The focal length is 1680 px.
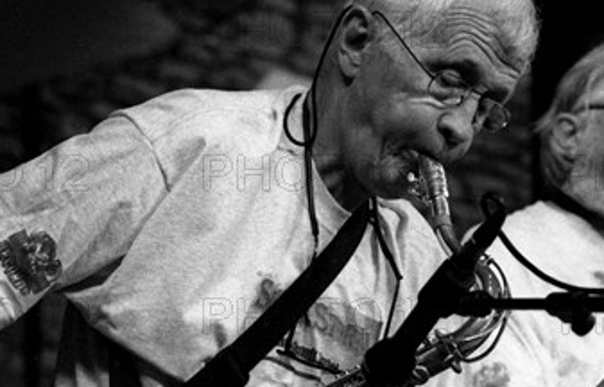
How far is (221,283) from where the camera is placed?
2.73m

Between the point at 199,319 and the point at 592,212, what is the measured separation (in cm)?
166

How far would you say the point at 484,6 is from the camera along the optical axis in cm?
289

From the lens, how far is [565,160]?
4.22 metres

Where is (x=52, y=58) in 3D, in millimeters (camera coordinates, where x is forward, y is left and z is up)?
(5346, 783, 426)

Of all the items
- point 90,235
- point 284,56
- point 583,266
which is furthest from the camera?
point 284,56

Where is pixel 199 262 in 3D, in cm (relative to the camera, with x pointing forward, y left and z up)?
(272, 16, -11)

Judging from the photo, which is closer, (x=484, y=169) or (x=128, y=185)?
(x=128, y=185)

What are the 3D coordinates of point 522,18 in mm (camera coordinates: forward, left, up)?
(2926, -384, 305)

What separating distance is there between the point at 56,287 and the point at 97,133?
0.25m

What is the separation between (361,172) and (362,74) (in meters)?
0.18

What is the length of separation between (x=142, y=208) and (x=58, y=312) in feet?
8.68

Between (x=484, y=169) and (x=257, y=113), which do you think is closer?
(x=257, y=113)

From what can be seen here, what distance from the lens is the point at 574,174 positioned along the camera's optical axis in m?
4.19

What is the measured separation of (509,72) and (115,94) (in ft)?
9.26

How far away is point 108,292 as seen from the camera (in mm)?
2681

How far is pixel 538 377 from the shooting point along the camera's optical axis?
3.68 meters

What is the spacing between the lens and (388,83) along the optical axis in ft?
9.38

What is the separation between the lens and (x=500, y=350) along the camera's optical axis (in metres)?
3.65

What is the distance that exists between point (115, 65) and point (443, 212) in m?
3.02

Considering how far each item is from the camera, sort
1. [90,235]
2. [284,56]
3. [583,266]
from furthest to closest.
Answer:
[284,56] → [583,266] → [90,235]

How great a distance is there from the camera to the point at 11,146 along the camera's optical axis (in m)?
5.35
